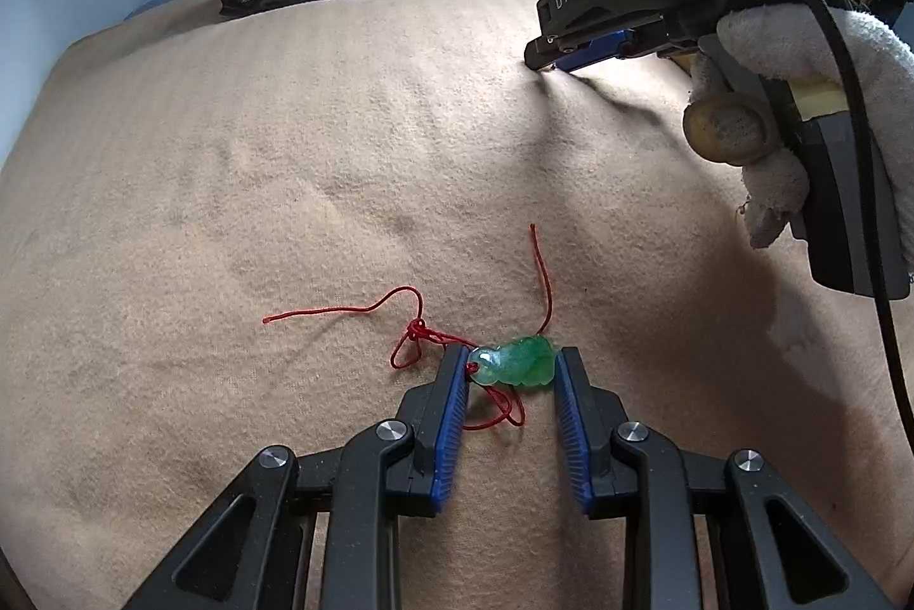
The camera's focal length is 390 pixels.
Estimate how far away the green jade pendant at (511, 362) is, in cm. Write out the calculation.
Actual size: about 1.4 cm
Edges: (510, 342), (513, 384)
Apparent size = sqrt((513 - 510)^2 + (384 - 342)^2) = 42 px
Distance = focal length * actual size / apparent size = 390 * 1.4 / 42 = 13.0 cm
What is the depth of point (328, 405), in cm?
10.7
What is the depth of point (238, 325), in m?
0.11
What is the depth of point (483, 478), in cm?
10.3
